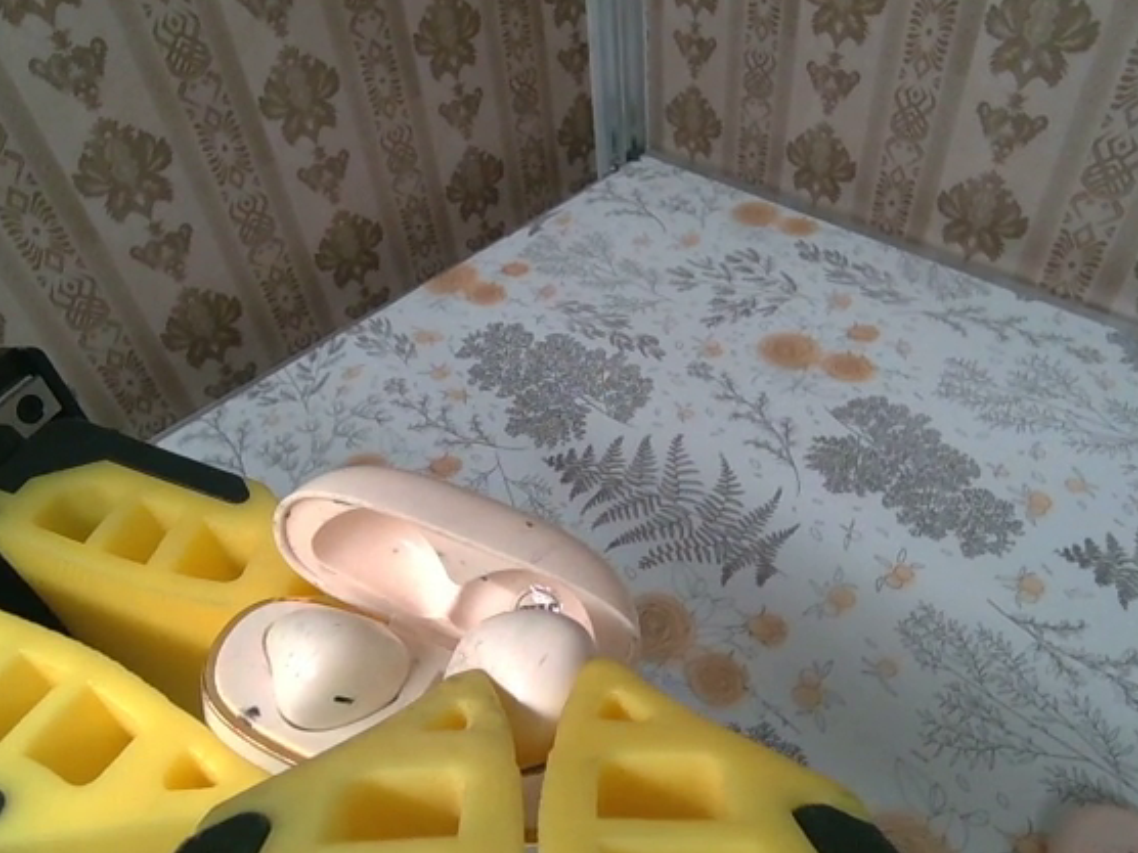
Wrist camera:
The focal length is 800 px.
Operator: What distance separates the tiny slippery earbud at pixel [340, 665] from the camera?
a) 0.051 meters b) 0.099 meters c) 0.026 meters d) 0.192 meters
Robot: b)
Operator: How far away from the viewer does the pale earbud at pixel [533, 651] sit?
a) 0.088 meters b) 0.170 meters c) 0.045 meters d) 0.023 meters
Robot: a)
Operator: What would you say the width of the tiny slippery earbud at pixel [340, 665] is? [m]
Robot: 0.018 meters
